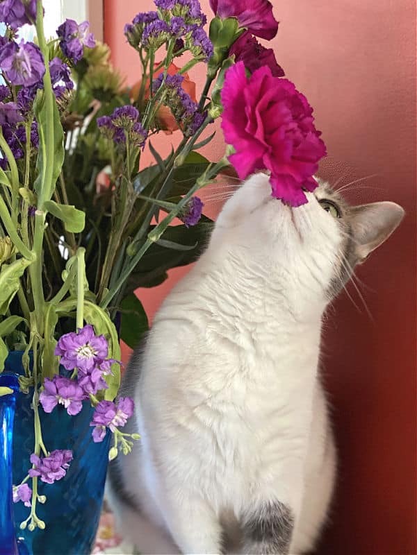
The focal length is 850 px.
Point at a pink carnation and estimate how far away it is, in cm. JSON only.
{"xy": [272, 131], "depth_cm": 43.0}
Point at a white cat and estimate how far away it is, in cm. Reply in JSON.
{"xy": [243, 381], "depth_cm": 53.5}
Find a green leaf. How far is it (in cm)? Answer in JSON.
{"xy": [43, 145], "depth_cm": 44.8}
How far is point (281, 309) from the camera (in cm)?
54.6
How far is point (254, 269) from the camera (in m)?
0.546
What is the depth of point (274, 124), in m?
0.430
